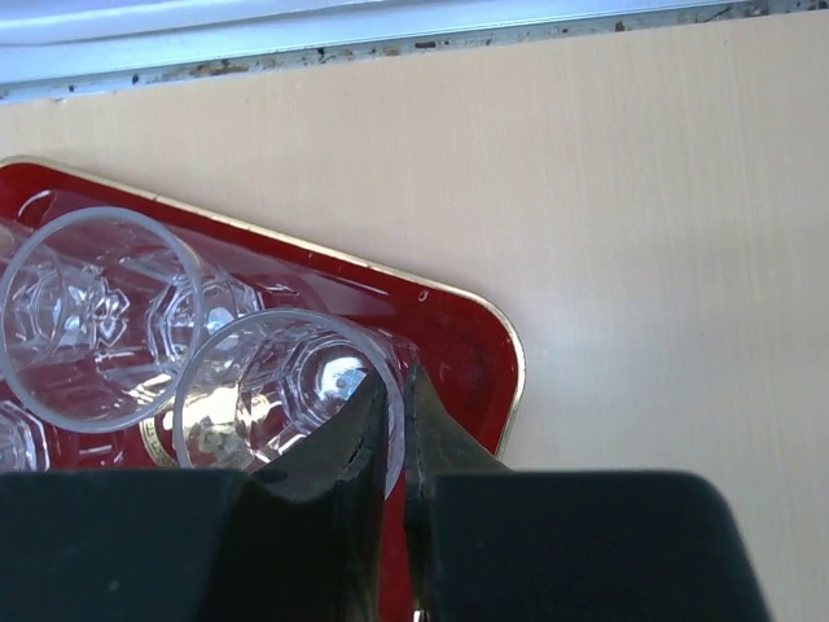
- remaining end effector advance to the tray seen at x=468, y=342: 4.1 cm.
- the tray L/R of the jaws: Right.
